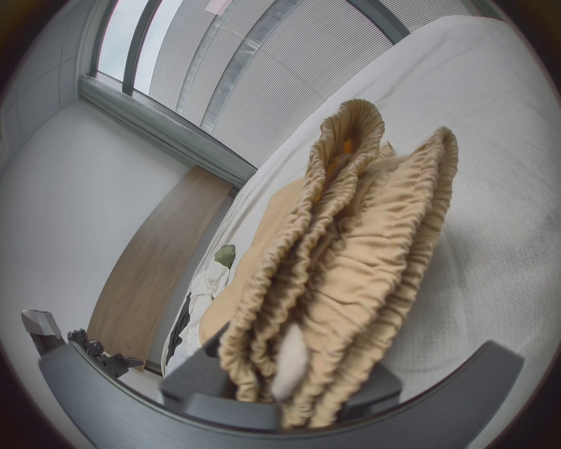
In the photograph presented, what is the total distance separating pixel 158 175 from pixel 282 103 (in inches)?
43.46

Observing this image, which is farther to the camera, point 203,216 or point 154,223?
point 203,216

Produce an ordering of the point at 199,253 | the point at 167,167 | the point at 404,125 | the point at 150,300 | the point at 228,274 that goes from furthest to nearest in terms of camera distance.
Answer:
the point at 167,167 → the point at 199,253 → the point at 150,300 → the point at 228,274 → the point at 404,125

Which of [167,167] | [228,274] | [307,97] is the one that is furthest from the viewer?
[167,167]

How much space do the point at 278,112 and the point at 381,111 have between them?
93.0cm

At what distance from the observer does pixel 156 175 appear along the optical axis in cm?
100.0

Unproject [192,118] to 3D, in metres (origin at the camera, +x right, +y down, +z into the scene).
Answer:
(-0.738, -0.897, 0.998)

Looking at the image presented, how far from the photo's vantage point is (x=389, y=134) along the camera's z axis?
0.432ft

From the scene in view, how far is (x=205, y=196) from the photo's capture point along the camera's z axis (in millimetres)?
1125

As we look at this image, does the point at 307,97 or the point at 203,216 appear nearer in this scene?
the point at 307,97

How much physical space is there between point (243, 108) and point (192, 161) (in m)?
0.62

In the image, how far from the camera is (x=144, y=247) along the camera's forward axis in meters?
0.74

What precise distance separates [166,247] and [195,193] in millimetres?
474

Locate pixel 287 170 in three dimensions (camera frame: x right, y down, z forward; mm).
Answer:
(19, -146, 389)

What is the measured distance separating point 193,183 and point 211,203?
9.30 inches

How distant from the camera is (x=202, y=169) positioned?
120.8 cm

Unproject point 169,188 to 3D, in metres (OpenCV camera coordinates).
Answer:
(-0.893, -0.294, 1.039)

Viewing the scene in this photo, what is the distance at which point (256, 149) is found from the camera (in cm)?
111.5

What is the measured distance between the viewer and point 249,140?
1.07 meters

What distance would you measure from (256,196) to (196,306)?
0.36 meters

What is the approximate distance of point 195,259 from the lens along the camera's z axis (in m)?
0.92

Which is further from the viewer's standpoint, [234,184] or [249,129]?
[234,184]

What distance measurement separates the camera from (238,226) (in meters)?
0.52
